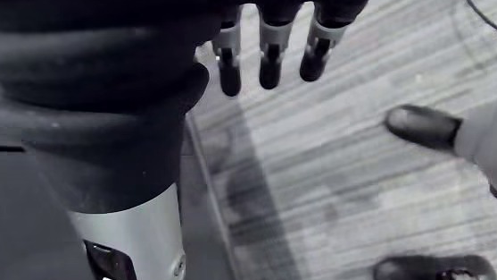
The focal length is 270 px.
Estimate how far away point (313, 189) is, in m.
0.570
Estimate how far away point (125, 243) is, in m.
0.067
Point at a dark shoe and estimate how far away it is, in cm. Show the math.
Location: (426, 126)
Endpoints: (416, 143), (427, 107)
Apparent size = √((427 − 416)² + (143 − 107)²) = 38 px
Actual size ≈ 6.8 cm
Distance from the camera = focal length × actual size ÷ apparent size = 270 × 6.8 ÷ 38 = 48.3 cm
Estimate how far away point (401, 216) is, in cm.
51.1
